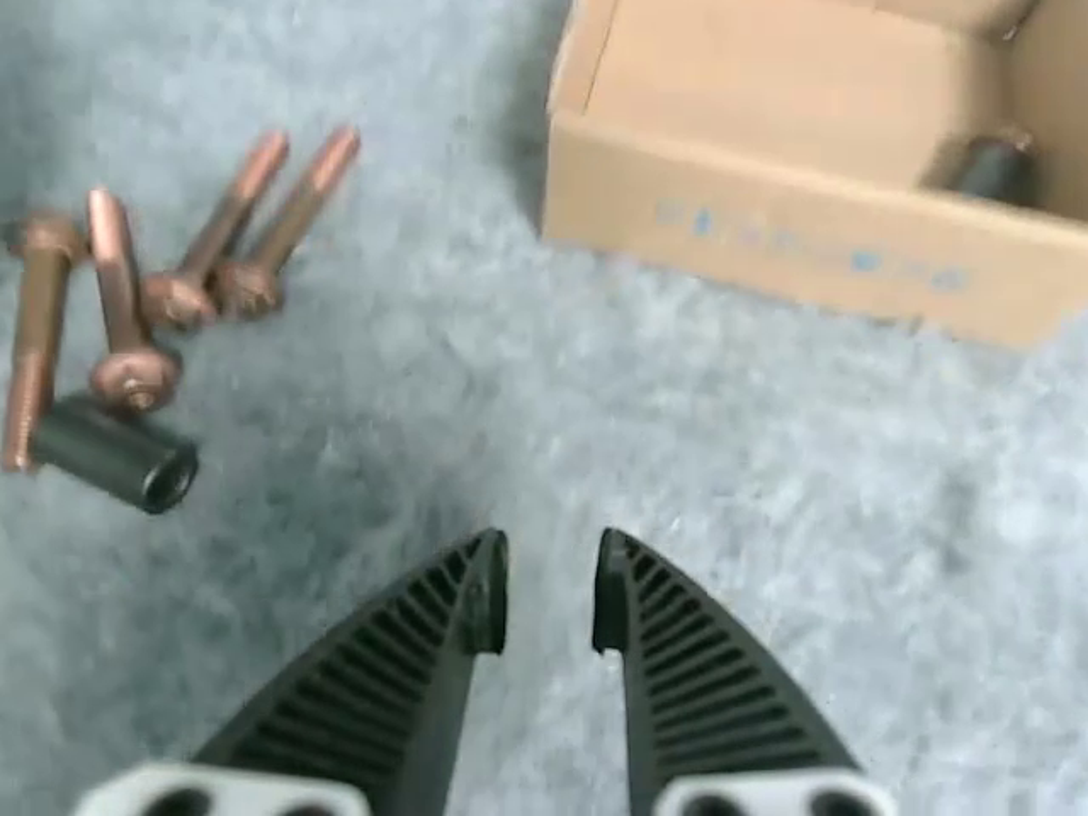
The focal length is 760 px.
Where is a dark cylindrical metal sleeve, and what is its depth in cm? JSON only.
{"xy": [133, 459], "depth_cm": 18.2}
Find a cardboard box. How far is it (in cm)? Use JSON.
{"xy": [806, 182], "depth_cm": 19.1}
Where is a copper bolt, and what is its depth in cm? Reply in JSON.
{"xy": [247, 284], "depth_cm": 20.8}
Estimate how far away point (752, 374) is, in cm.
22.1
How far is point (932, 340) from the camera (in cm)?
23.2
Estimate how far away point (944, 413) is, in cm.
22.2
